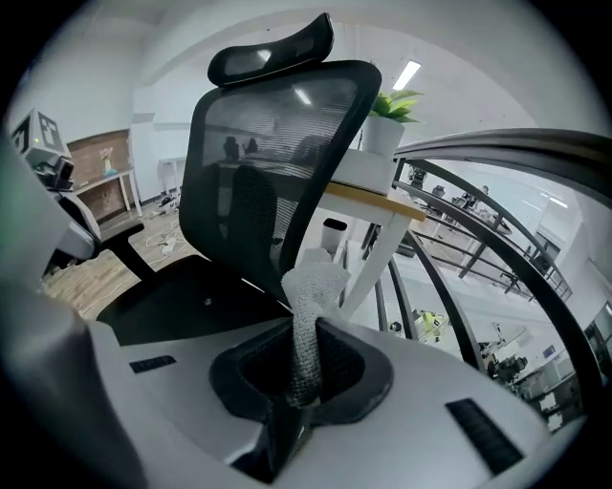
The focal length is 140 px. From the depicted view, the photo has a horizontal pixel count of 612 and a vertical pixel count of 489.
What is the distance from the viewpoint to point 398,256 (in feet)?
4.26

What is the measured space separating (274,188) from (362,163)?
21.0 cm

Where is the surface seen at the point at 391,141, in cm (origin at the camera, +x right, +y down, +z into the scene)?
(19.2, -23.7, 25.7)

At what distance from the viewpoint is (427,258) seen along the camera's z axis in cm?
39.0

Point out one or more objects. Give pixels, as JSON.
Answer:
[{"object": "cloth", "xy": [311, 296]}]

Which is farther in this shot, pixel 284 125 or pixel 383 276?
pixel 383 276

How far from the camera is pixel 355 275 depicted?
104.1cm

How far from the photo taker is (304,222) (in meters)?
0.23

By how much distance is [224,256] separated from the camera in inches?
14.04

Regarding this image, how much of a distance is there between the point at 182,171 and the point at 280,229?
3.70 metres

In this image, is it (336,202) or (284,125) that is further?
(336,202)

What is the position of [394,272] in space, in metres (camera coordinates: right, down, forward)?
(0.399, 0.121, 0.594)

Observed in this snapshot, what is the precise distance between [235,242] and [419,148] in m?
0.84

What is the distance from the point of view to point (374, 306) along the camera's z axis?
26.47 inches

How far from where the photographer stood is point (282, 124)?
0.700 feet

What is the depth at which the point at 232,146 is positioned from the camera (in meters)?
0.26

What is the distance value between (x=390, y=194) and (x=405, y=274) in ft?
3.45

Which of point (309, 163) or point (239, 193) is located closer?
point (309, 163)
